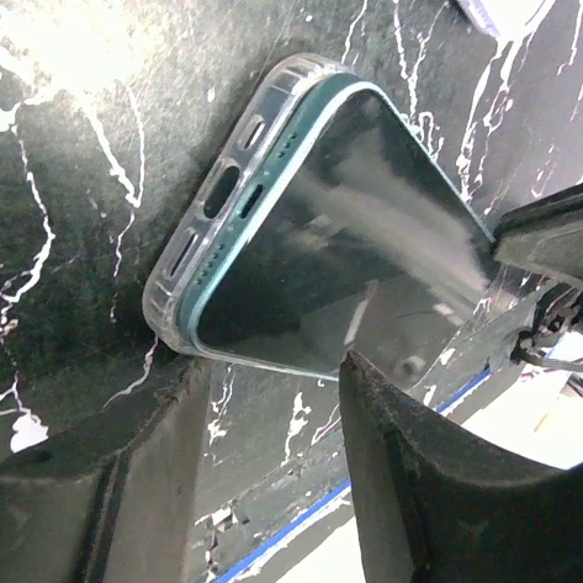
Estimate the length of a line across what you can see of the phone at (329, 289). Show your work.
Physical size ≈ 7.3 cm
Edge pixels: (274, 369), (426, 153)
Size in pixels = √((426 − 274)² + (369 − 153)²) = 264 px
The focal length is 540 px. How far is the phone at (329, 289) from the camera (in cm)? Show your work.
Distance from the camera = focal length × physical size / size in pixels = 540 × 7.3 / 264 = 14.9 cm
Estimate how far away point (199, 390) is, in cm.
12.4
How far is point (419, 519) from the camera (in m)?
0.061
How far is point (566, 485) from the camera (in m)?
0.037
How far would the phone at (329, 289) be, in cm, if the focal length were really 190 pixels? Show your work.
Distance from the camera = focal length × physical size / size in pixels = 190 × 7.3 / 264 = 5.3 cm
